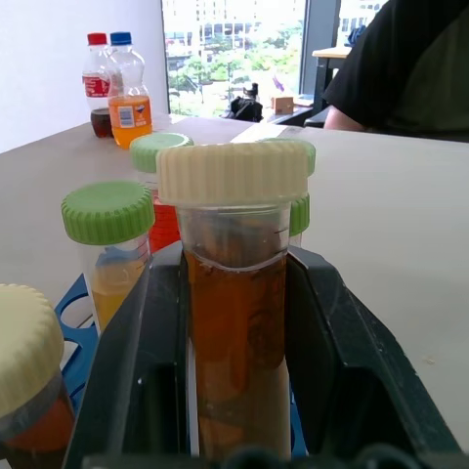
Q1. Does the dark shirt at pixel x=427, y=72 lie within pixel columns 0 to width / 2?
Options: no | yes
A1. no

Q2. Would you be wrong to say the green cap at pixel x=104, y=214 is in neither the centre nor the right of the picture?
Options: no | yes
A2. no

